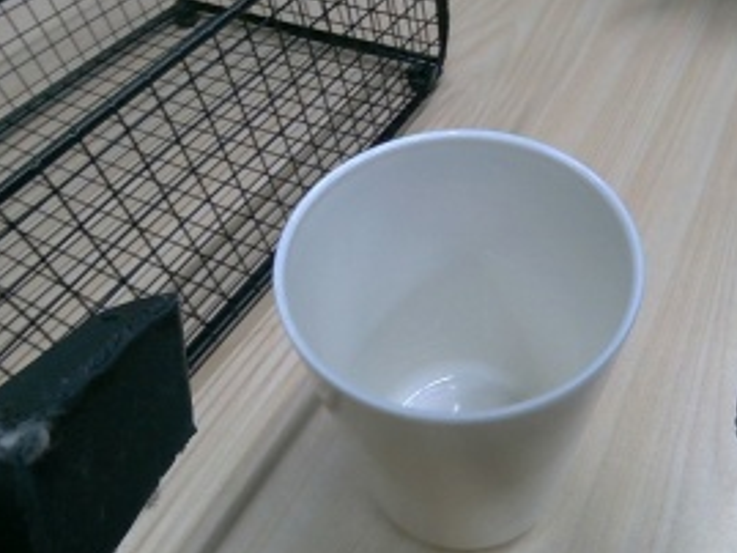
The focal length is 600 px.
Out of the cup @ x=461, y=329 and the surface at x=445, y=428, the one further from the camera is the cup @ x=461, y=329.
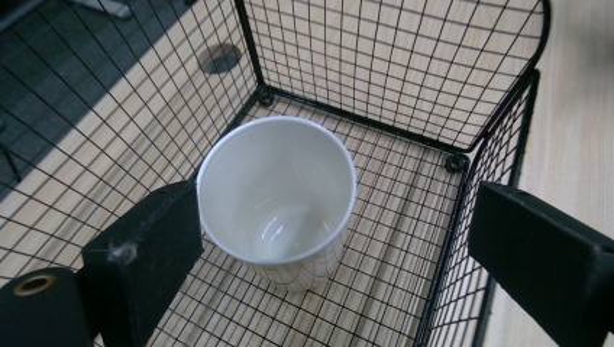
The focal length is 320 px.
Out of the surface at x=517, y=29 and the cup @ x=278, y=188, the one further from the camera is the surface at x=517, y=29.
